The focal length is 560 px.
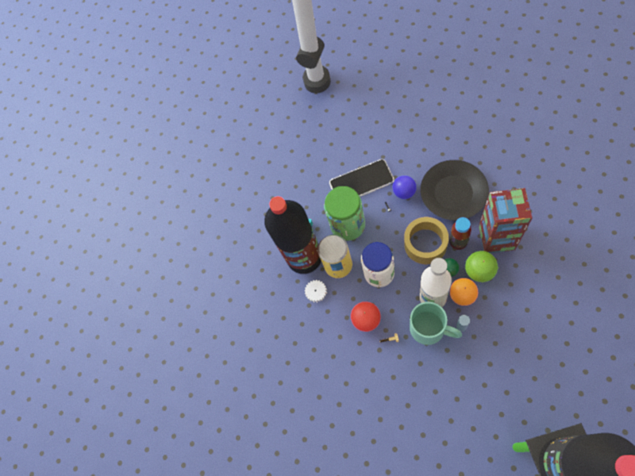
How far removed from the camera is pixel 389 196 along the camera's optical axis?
138.0 centimetres

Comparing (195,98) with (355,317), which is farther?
(195,98)

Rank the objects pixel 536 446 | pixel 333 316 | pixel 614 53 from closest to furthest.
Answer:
pixel 536 446
pixel 333 316
pixel 614 53

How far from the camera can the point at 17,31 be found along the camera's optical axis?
176.5cm

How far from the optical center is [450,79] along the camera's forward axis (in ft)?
4.836

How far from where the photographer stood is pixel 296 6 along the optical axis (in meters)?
1.243

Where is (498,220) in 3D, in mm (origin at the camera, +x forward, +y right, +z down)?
(1121, 360, -34)

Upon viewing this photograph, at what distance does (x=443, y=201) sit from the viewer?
53.16 inches

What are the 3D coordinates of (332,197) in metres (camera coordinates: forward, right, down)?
(1.249, 0.033, -0.091)

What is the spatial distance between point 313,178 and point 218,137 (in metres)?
0.295

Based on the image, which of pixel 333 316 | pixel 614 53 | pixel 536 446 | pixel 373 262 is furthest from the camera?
pixel 614 53

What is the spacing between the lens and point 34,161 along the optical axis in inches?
61.98

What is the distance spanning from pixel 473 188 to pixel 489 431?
1.811ft

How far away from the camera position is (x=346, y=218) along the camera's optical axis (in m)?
1.232

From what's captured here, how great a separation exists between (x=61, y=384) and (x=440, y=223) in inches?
37.96

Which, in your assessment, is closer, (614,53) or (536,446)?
(536,446)

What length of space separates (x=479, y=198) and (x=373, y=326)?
1.313 ft

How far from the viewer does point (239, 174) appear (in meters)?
1.464

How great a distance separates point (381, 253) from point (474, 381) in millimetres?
337

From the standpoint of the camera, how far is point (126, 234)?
144.8cm

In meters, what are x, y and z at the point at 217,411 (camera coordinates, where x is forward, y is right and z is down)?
(1.254, -0.224, 0.387)

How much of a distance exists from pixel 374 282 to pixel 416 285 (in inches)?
4.08
